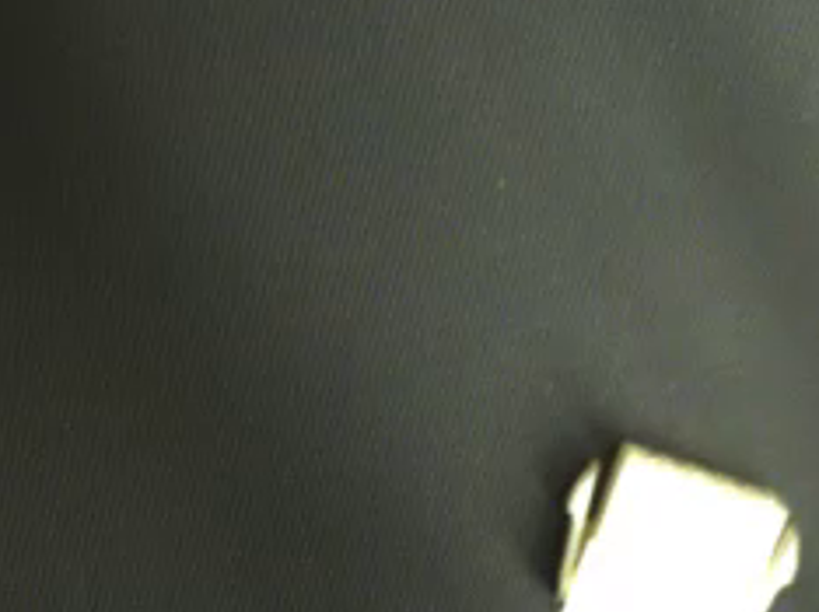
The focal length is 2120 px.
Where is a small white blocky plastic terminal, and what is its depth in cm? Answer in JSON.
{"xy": [680, 550], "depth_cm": 24.1}
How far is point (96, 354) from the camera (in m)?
0.240
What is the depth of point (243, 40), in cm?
22.8
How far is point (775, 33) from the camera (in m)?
0.232
